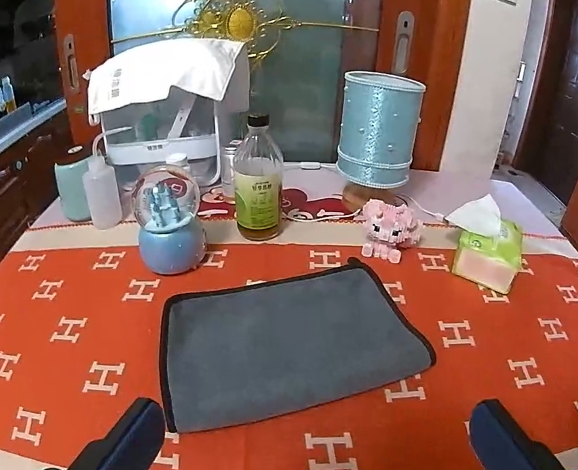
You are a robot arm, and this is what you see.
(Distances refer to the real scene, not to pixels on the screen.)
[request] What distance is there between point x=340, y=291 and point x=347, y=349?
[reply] about 3.7 in
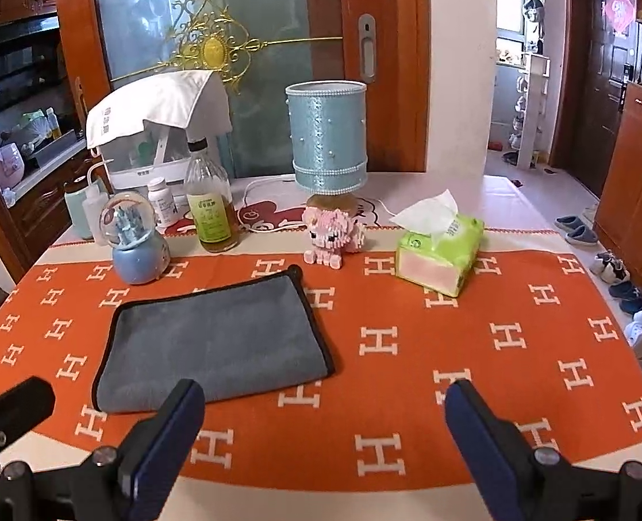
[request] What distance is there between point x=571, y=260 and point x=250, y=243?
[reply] about 23.0 in
